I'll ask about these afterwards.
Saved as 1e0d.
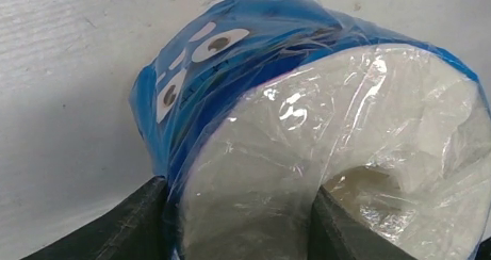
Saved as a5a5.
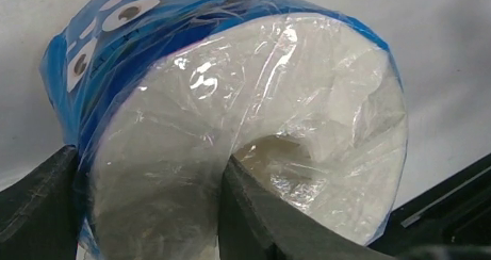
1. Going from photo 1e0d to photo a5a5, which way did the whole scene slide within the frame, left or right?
left
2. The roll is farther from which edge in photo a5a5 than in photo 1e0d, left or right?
right
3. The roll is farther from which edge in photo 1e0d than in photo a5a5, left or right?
left
